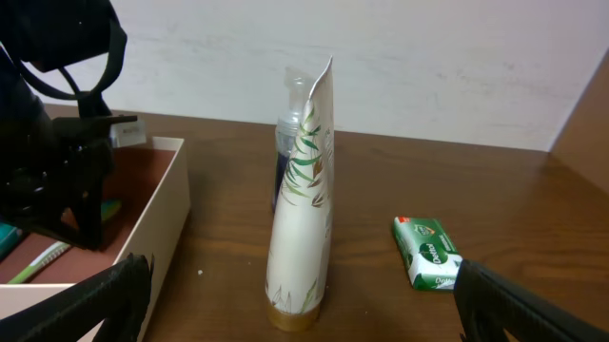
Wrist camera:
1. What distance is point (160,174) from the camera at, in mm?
About 354mm from the camera.
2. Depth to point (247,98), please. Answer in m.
0.589m.
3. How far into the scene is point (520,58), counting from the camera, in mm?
Roughly 552mm.
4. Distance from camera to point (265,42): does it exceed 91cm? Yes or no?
no
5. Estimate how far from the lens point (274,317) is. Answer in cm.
Its depth is about 25.5cm.
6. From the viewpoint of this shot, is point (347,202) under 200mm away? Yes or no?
no
